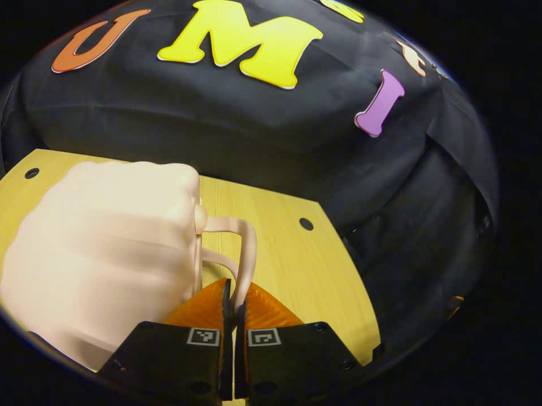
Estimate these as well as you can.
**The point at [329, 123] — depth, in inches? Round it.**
Around 16 in.

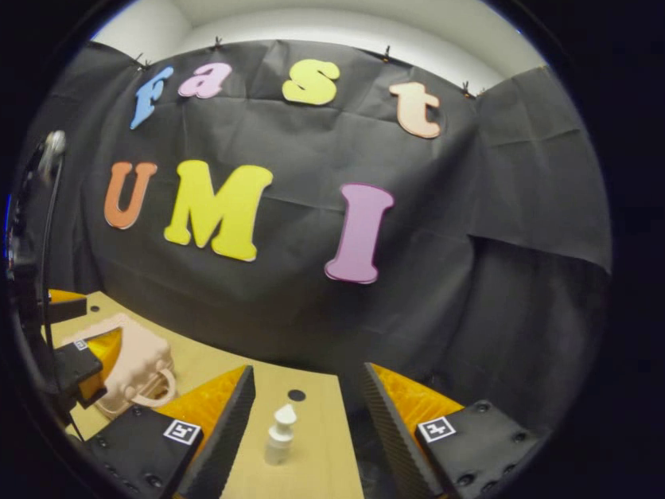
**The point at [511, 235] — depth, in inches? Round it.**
Around 27 in.

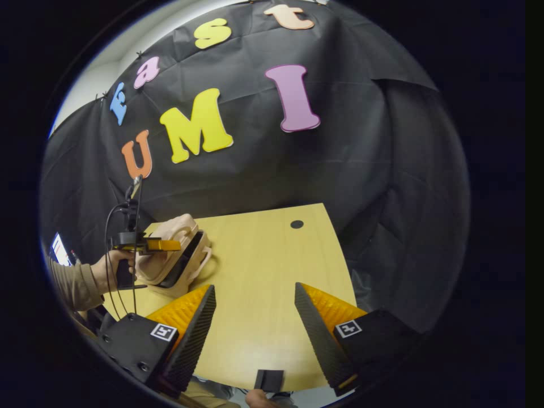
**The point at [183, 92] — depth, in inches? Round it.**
Around 24 in.

